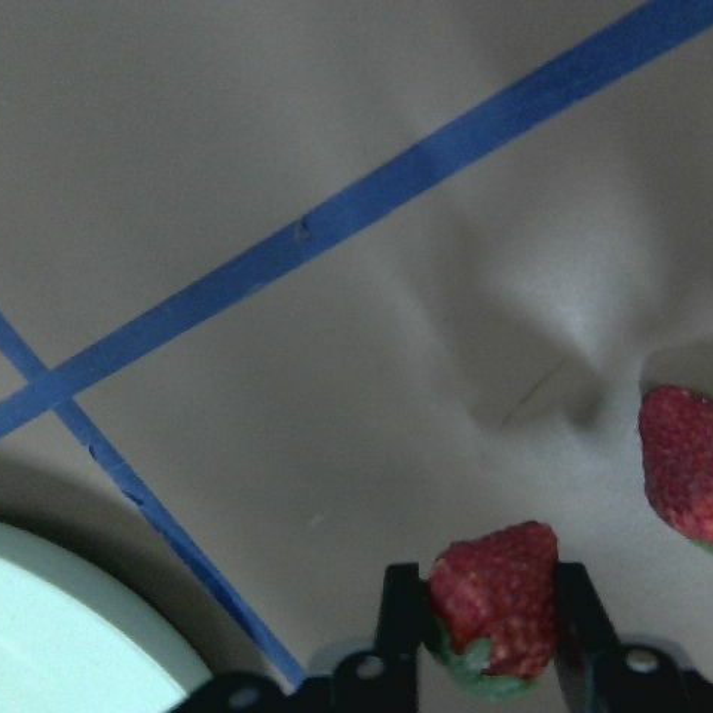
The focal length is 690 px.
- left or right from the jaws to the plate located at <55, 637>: left
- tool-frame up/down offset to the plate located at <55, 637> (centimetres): 5 down
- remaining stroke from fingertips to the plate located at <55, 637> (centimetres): 8
